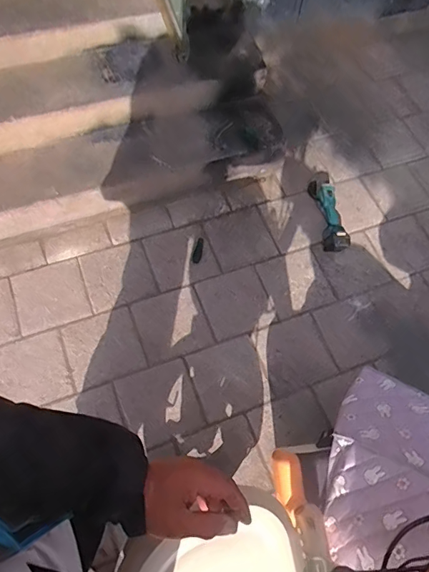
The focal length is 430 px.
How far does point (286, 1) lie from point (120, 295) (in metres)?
1.57

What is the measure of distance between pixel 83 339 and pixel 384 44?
6.734ft

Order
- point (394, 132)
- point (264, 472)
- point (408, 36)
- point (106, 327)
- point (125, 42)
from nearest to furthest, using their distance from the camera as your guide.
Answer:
point (264, 472) → point (106, 327) → point (125, 42) → point (394, 132) → point (408, 36)

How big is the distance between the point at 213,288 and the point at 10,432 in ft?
3.98

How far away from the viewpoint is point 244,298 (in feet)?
5.25

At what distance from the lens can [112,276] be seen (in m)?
1.62

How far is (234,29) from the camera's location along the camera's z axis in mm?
1636

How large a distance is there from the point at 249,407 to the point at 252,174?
0.96 meters

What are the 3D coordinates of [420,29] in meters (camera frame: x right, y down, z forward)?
(1.064, -1.327, 2.217)

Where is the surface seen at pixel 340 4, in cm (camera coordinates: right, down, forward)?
(60.7, -135.3, 205.8)

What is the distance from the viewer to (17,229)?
1.57 meters

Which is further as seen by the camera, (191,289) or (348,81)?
(348,81)

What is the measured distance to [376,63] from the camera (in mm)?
2146

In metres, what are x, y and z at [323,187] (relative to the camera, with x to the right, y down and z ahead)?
(0.450, -0.406, 1.768)

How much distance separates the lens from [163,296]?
1.60 m

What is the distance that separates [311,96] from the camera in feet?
6.86

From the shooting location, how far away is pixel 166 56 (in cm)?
162.6

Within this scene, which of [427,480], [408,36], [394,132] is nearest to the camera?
[427,480]

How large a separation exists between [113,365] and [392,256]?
1.17m

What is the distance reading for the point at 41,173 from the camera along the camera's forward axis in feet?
5.26

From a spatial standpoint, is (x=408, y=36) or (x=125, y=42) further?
(x=408, y=36)

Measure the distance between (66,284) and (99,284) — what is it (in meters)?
0.12

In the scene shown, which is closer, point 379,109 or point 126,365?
point 126,365
